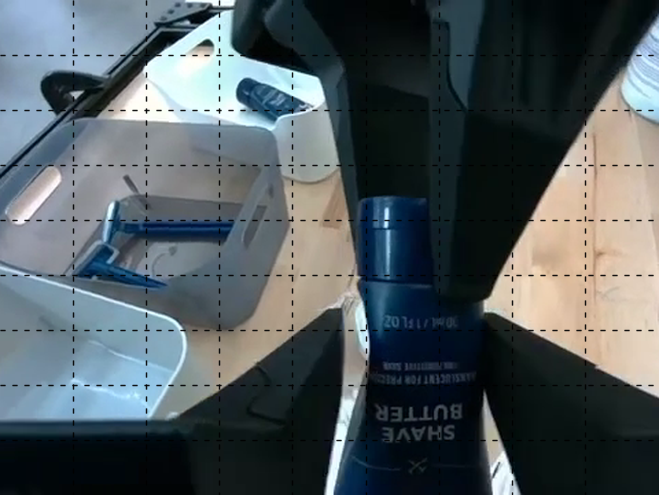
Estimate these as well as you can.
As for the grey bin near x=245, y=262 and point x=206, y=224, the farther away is point x=206, y=224.
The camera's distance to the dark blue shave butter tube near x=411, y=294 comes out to 3.5 in.
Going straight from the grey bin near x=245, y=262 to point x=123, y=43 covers 110.8 in.
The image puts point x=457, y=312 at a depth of 3.5 in.
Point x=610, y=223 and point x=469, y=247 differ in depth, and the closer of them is point x=469, y=247.
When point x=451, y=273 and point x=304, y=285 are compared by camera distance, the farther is point x=304, y=285.
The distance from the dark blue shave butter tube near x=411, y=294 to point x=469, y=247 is 0.6 in.
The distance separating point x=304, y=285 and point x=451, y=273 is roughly 10.5 in.
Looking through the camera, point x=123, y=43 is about 103.1 in away.
